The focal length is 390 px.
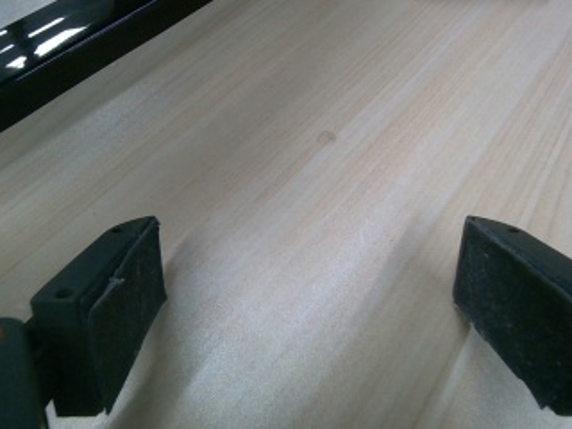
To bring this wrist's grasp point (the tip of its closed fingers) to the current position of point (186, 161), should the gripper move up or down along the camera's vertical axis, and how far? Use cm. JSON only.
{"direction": "up", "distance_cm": 2.4}

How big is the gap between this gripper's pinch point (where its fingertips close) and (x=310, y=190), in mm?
16

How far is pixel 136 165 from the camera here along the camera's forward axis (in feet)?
0.397

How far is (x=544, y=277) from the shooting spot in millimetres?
67

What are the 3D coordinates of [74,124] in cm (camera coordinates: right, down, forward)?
(-7.2, -3.1, 12.8)

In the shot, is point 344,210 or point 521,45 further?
point 521,45

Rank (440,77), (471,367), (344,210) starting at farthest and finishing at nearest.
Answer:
(440,77)
(344,210)
(471,367)

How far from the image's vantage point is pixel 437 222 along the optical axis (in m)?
0.116

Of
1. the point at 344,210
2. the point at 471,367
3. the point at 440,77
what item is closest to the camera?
the point at 471,367

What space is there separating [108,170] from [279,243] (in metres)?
0.059

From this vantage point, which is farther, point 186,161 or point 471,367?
point 186,161

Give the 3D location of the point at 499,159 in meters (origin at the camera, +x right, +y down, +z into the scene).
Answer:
(0.069, -0.018, 0.128)

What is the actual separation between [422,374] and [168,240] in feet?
0.246

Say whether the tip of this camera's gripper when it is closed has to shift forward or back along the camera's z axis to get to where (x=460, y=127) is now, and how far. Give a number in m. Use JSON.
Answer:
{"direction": "forward", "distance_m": 0.020}

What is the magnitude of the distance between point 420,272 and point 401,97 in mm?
66

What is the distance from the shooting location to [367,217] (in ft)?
0.379

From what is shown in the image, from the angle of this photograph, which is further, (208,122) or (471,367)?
(208,122)

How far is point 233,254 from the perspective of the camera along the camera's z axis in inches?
4.25

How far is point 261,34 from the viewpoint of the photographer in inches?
6.01

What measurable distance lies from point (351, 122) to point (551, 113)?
7.1 centimetres

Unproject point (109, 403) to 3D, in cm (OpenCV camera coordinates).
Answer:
(-2.9, 3.2, 6.3)

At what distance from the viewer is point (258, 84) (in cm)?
14.0

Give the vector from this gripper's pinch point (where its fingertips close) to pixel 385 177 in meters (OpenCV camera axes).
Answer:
(0.025, -0.019, 0.009)

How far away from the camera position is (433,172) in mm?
124

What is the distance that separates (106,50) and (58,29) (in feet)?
0.056

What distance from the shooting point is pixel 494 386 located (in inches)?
3.71

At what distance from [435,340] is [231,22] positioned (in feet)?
0.451
